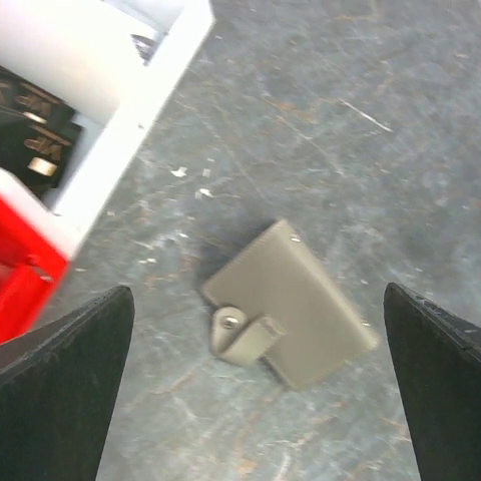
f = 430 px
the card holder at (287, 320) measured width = 92 mm.
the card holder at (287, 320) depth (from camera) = 293 mm.
